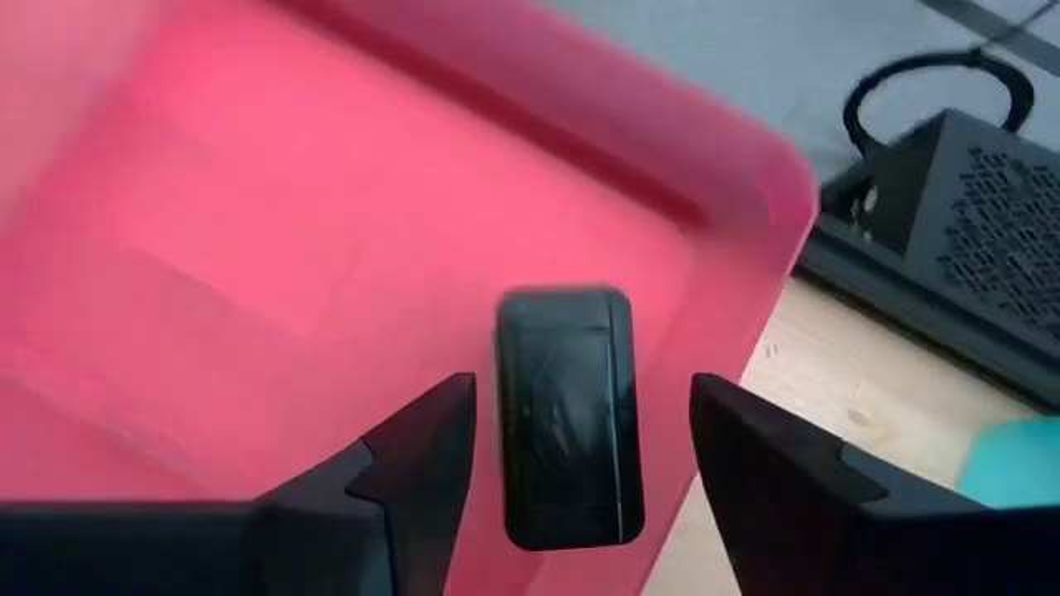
[request] In the actual world, the dark box seen at column 565, row 413 is how far from the pink tray seen at column 249, row 283?
[reply] 0.143 m
